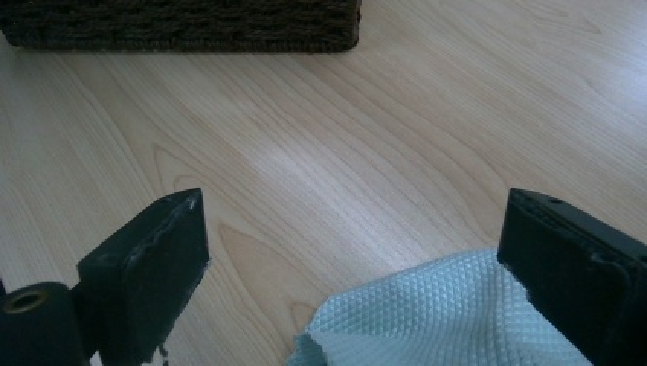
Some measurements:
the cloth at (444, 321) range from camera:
12.6 cm
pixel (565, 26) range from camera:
23.9 cm
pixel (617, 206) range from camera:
17.2 cm
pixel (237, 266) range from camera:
16.6 cm
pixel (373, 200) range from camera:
18.0 cm
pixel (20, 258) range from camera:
17.4 cm
